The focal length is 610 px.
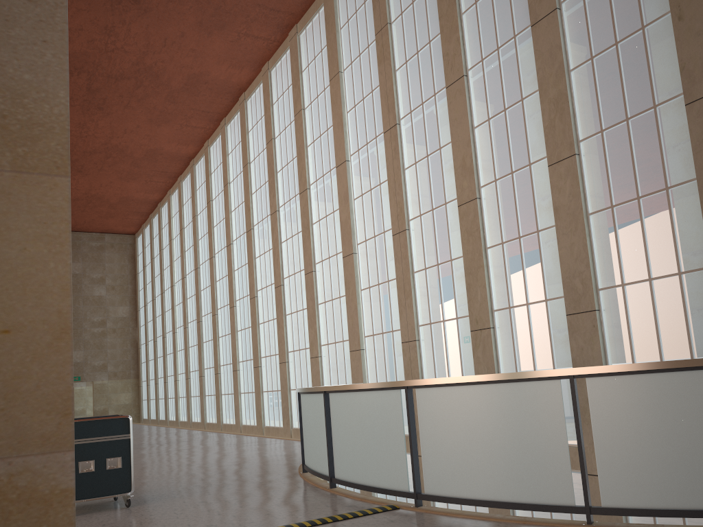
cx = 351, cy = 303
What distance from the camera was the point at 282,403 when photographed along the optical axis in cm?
2753

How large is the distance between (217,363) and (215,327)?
2.12m

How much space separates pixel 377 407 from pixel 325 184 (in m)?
16.4

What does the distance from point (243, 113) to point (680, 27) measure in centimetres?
2422

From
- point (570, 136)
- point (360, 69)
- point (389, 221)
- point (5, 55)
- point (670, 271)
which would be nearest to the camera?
point (5, 55)

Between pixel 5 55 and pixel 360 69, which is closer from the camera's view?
pixel 5 55

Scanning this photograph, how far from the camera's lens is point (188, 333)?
137 ft

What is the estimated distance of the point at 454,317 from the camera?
56.7 ft

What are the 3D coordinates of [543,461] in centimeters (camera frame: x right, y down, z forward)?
(226, 187, 717)

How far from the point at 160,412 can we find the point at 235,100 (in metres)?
27.5

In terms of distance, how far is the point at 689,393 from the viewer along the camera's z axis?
6472 mm

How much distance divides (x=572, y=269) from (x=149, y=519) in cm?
996

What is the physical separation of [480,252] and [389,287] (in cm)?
465

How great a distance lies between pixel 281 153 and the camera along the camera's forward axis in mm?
27922

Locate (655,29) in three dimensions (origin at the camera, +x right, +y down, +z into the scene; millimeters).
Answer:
(5999, -5403, 11997)

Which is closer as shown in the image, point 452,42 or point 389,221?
point 452,42

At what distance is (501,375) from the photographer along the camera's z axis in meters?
7.49

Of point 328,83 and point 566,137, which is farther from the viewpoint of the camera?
point 328,83

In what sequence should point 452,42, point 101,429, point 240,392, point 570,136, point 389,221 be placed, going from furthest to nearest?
point 240,392, point 389,221, point 452,42, point 570,136, point 101,429

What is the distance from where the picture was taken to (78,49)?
26.9 m

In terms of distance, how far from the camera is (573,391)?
275 inches

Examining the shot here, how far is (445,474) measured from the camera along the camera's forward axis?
26.5ft

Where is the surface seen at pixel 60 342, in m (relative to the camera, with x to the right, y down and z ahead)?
(-2.14, 0.29, 4.47)
